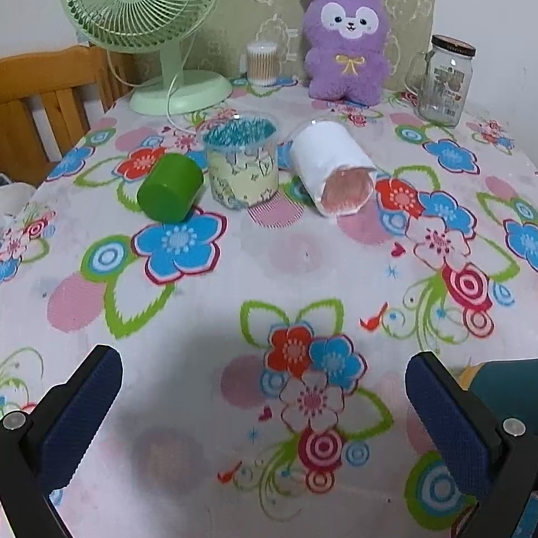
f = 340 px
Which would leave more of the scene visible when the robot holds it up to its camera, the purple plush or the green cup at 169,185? The green cup
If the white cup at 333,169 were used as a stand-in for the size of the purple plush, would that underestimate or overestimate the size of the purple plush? Underestimate
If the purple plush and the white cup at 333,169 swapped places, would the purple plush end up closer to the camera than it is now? Yes
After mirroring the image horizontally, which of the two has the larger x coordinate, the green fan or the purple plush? The green fan
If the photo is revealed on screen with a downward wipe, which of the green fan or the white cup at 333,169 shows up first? The green fan
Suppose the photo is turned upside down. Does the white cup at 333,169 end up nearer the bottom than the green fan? No
